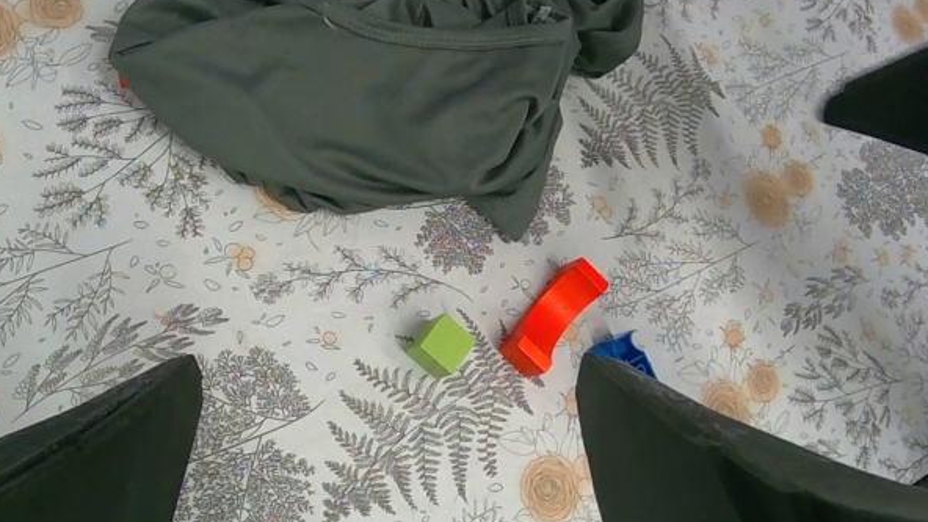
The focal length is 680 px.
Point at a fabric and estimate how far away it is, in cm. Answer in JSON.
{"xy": [353, 65], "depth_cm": 37.7}
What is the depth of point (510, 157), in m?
0.411
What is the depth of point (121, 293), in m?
0.349
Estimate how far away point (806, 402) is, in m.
0.479
